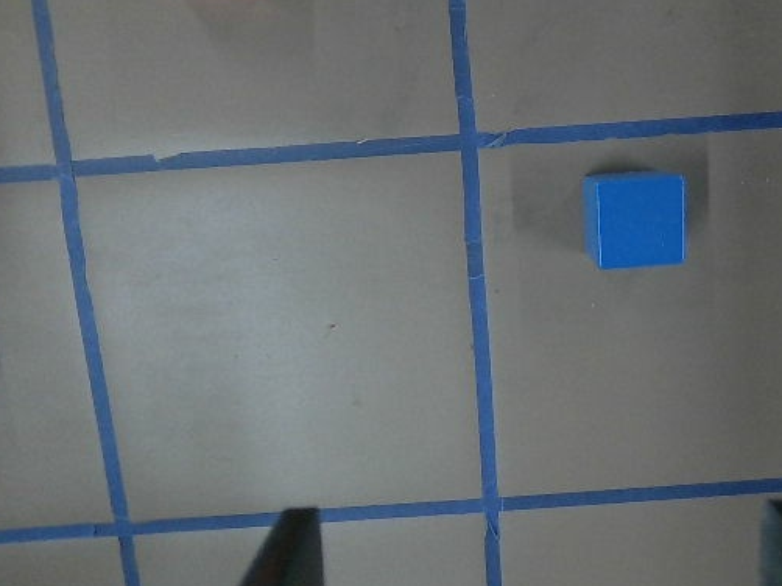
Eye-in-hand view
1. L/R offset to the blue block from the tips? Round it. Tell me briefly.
Estimate: 0.07 m to the right.
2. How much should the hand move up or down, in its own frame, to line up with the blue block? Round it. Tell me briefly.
Go 0.06 m up.
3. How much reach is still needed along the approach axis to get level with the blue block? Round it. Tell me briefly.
Roughly 0.24 m.
